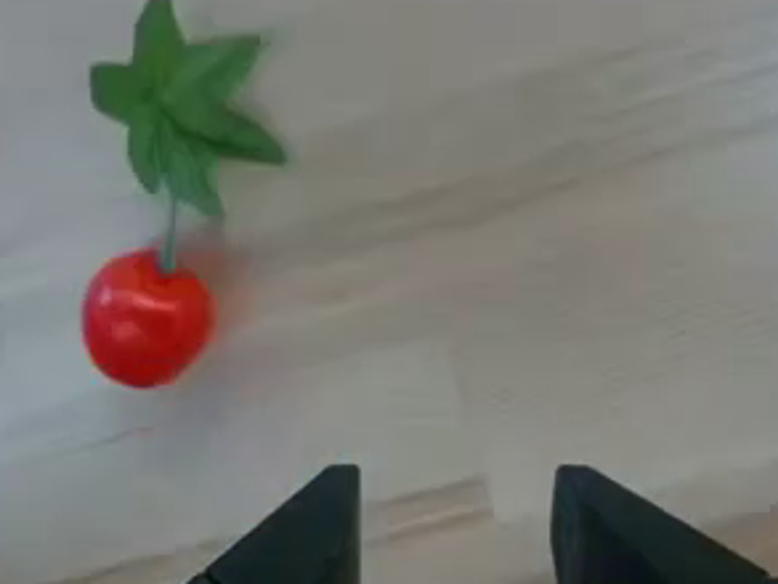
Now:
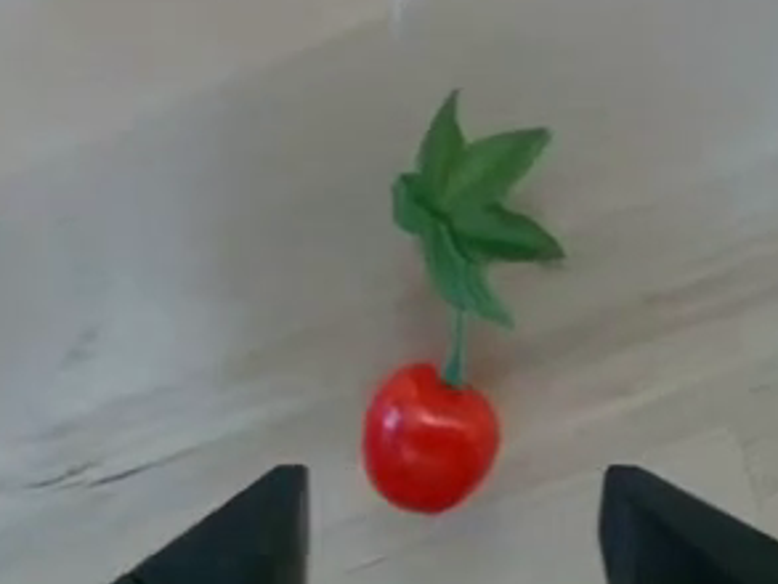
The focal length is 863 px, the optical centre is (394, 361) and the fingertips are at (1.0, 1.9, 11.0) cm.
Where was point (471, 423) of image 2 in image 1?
[182, 307]
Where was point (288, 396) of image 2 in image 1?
[33, 273]
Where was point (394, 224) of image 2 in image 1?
[99, 111]
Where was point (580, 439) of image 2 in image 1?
[299, 332]
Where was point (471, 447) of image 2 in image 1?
[181, 328]
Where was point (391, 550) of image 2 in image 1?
[126, 426]
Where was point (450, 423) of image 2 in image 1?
[161, 305]
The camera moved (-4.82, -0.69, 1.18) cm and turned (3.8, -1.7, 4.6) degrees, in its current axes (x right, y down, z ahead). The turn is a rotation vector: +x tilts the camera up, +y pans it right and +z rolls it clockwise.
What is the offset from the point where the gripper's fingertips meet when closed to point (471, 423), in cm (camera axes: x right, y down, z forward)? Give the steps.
In image 1: (182, 307)
Lens distortion: small
Without the rotation = (182, 307) rotated by (-3.8, 1.7, -4.6) degrees = (208, 380)
Shift in x = 208 − 471 = -263 px
Pixels from centre = 208 − 394 = -186 px
Depth = (focal length × move right − pixels from centre × move ahead) ÷ shift = (863 × (-4.82) − (-186) × 1.18) ÷ (-263) = (-4159.66 − (-219.48)) ÷ (-263) = -3940.18 ÷ (-263) = 15.0 cm
Right of the camera = (x − centre x) × depth ÷ focal length = (471 − 394) × 15.0 ÷ 863 = 1.3 cm
Down from the camera = (y − centre y) × depth ÷ focal length = (423 − 361) × 15.0 ÷ 863 = 1.1 cm
Offset = (right, down, depth) − fingertips = (1.3, 1.1, 15.0) − (1.0, 1.9, 11.0) = (0.3, -0.8, 4.0) cm
Between the fingers? no
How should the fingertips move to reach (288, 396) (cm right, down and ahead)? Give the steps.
In image 1: (33, 273)
Lens distortion: small
Without the rotation = (33, 273) rotated by (-3.8, 1.7, -4.6) degrees = (60, 359)
Shift in x = 60 − 288 = -228 px
Pixels from centre = 60 − 394 = -334 px
Depth = (focal length × move right − pixels from centre × move ahead) ÷ shift = (863 × (-4.82) − (-334) × 1.18) ÷ (-228) = (-4159.66 − (-394.12)) ÷ (-228) = -3765.54 ÷ (-228) = 16.5 cm
Right of the camera = (x − centre x) × depth ÷ focal length = (288 − 394) × 16.5 ÷ 863 = -2.0 cm
Down from the camera = (y − centre y) × depth ÷ focal length = (396 − 361) × 16.5 ÷ 863 = 0.7 cm
Offset = (right, down, depth) − fingertips = (-2.0, 0.7, 16.5) − (1.0, 1.9, 11.0) = (-3.0, -1.2, 5.5) cm
Between the fingers? no
